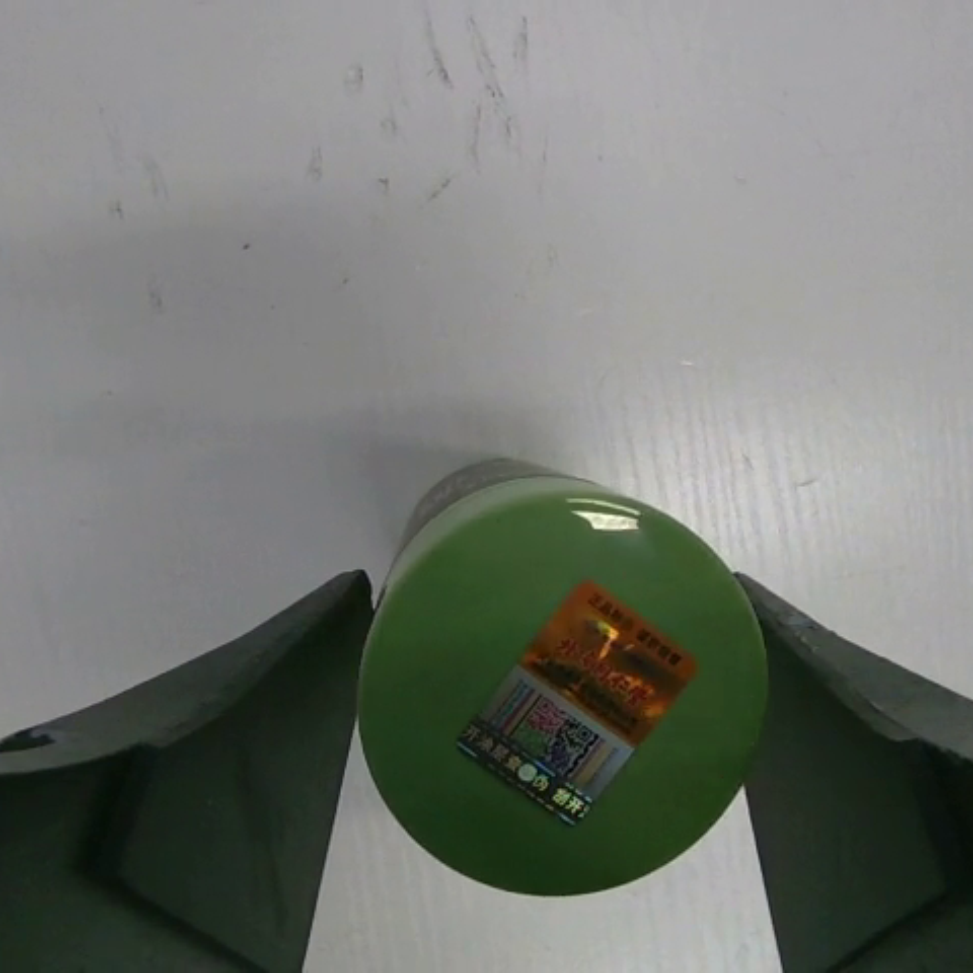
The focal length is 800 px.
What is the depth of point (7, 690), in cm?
18.6
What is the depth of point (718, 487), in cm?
20.4
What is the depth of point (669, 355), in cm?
20.0
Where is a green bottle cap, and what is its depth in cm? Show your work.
Position in the image: (566, 663)
Edges: (491, 885), (631, 498)
Apparent size = √((631 − 491)² + (885 − 498)²) = 412 px
Physical size ≈ 5.0 cm
Distance from the camera = focal length × physical size / apparent size = 800 × 5.0 / 412 = 9.7 cm
